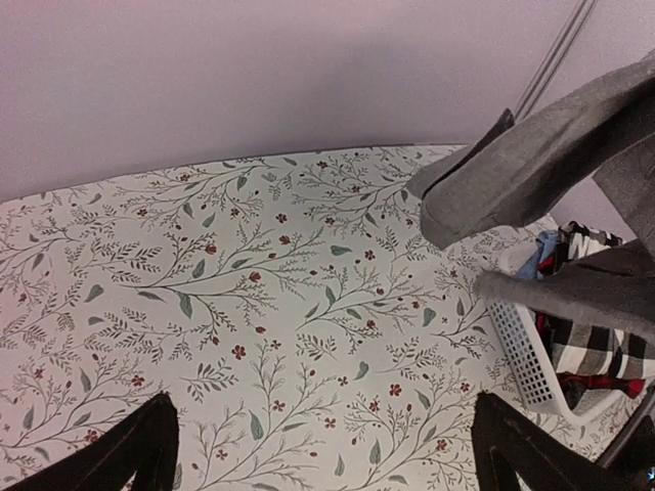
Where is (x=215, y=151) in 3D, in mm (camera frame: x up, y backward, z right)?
(151, -559, -184)

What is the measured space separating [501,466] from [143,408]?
3.98 inches

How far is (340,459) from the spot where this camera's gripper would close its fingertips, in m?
0.314

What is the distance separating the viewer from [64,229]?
1.390ft

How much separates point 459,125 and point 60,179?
808 mm

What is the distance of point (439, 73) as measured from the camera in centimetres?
58.1

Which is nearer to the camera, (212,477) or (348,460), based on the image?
(212,477)

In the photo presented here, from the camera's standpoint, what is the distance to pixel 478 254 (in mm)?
564

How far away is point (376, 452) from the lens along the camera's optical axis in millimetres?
352

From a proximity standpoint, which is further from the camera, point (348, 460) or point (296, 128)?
point (296, 128)

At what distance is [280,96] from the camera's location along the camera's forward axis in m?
0.518

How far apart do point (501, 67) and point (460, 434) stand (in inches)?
27.18

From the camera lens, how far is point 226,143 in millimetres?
554

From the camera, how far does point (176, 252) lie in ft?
1.471

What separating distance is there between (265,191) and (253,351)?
0.256 meters

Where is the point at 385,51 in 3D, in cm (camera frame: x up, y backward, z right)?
(30.9, -50.8, 10.0)

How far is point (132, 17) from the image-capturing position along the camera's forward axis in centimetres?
32.6

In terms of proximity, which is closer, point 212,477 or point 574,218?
point 212,477

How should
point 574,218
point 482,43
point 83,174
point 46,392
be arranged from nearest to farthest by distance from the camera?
1. point 46,392
2. point 83,174
3. point 482,43
4. point 574,218

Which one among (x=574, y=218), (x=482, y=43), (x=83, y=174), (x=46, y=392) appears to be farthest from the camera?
(x=574, y=218)

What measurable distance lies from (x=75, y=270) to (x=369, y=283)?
1.365 feet

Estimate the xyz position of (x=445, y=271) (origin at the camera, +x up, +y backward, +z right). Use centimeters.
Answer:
(-4.8, -52.7, 19.1)

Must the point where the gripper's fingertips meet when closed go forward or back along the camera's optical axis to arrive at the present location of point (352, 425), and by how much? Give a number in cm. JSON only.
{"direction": "forward", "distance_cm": 27.3}

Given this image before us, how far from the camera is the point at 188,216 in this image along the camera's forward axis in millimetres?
486

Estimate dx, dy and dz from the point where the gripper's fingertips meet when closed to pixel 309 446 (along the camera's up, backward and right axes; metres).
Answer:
(-0.178, -0.250, -0.017)

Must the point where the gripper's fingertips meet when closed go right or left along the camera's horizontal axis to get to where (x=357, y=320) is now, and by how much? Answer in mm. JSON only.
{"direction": "right", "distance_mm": 43}

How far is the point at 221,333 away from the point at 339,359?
0.481ft
